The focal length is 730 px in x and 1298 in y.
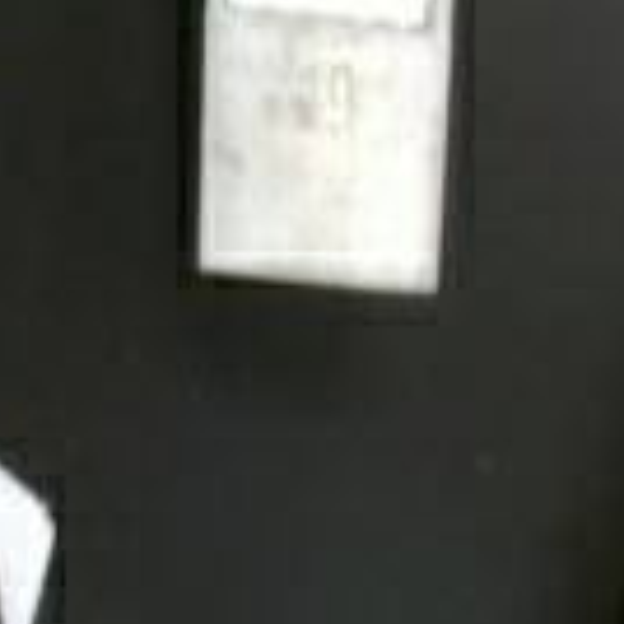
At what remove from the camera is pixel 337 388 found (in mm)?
125

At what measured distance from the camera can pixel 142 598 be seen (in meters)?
0.126

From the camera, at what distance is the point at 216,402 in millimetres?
123

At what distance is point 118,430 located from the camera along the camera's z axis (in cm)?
12.2

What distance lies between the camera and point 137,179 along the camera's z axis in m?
0.117

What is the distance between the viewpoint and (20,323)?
4.65 inches

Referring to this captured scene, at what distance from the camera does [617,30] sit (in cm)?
12.3

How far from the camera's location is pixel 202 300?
0.121 m

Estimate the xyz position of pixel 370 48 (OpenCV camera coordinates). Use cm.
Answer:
(0.7, -1.8, 8.9)

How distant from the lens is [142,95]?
4.56 inches

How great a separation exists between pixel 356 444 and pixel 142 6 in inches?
2.14

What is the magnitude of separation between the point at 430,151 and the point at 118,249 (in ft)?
0.178

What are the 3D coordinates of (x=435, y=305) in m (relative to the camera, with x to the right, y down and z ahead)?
(0.021, -0.001, 0.125)

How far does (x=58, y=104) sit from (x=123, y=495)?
3.8cm

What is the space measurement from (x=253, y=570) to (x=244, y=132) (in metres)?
0.054

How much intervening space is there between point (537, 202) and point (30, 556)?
0.299 ft

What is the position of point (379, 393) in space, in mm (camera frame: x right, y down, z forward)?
(11, 8, 126)
